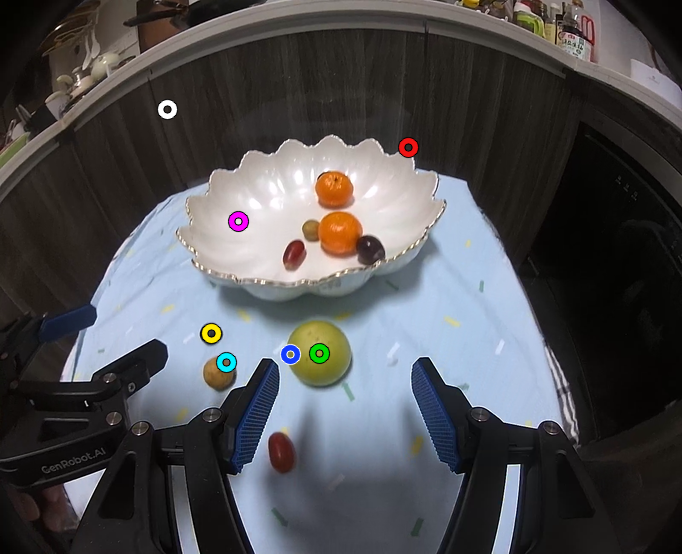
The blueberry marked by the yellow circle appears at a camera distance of 21.8cm.
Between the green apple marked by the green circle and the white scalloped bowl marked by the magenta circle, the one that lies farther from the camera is the white scalloped bowl.
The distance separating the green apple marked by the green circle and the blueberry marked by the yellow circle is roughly 11.5cm.
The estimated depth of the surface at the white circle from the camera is 38.3cm.
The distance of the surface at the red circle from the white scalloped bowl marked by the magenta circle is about 41.0cm.
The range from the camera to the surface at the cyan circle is 19.4cm.
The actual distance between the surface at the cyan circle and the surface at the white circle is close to 59.5cm.
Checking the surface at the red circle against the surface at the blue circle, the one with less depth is the surface at the blue circle.
